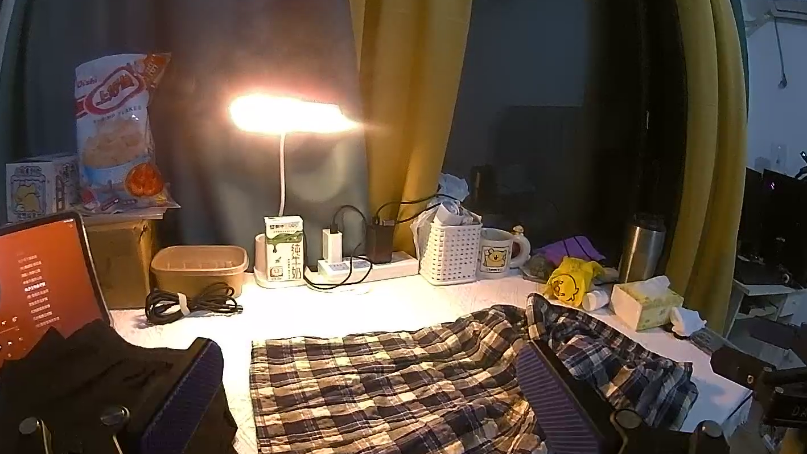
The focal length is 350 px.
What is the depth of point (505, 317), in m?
0.44
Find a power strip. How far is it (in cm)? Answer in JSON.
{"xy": [403, 265], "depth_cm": 67.0}
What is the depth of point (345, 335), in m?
0.47
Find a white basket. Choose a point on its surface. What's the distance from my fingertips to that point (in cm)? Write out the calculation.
Where the fingertips would meet: at (369, 332), depth ≈ 13.1 cm
White basket: at (451, 249), depth ≈ 62.1 cm
Forward = object depth - fingertip depth = 62.1 - 13.1 = 49.0 cm
Right of the fingertips ≈ 14.6 cm
Down from the fingertips ≈ -1.9 cm
Straight-line distance = √(forward² + right² + down²) = √(49.0² + 14.6² + (-1.9)²) = 51.2 cm
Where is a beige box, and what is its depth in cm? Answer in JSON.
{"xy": [640, 311], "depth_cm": 43.0}
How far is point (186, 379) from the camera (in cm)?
7.6
